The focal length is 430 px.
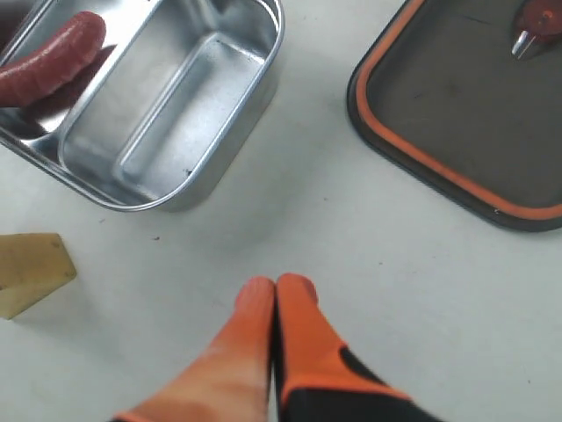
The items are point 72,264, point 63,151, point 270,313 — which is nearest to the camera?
point 270,313

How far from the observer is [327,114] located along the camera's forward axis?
27.8cm

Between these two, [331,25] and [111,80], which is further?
[331,25]

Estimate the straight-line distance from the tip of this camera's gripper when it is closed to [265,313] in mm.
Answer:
27

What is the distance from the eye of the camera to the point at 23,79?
0.30 meters

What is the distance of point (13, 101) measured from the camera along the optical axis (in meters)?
0.30

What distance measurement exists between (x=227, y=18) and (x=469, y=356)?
0.807 feet

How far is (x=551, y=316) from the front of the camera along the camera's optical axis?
9.12 inches

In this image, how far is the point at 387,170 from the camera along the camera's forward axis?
0.26 meters

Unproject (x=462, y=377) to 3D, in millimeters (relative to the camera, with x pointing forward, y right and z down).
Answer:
(230, 96, 97)

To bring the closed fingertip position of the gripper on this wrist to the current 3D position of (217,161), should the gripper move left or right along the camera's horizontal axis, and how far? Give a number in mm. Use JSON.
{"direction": "left", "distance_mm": 34}

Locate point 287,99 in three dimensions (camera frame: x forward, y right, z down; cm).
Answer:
(28.4, 0.5, -6.1)

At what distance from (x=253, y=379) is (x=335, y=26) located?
268 millimetres

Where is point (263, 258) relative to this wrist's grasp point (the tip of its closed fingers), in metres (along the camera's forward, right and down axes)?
(0.139, -0.009, 0.007)

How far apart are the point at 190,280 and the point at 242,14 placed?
167 millimetres

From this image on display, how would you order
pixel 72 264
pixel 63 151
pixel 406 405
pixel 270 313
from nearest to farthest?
pixel 406 405, pixel 270 313, pixel 63 151, pixel 72 264

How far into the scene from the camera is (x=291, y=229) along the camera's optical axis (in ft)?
0.86

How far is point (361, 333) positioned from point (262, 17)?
191 mm

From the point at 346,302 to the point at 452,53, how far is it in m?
0.17

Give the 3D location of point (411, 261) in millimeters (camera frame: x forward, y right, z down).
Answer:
(248, 75, 39)

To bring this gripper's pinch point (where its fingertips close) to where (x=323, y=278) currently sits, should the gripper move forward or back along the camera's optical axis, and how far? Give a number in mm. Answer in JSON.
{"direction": "forward", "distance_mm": 132}

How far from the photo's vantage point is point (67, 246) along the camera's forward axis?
0.28 meters

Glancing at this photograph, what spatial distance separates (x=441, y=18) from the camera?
0.920 ft

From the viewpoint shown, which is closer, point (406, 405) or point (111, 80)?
point (406, 405)

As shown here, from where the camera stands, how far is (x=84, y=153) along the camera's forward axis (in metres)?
0.26

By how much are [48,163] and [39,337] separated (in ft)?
0.36
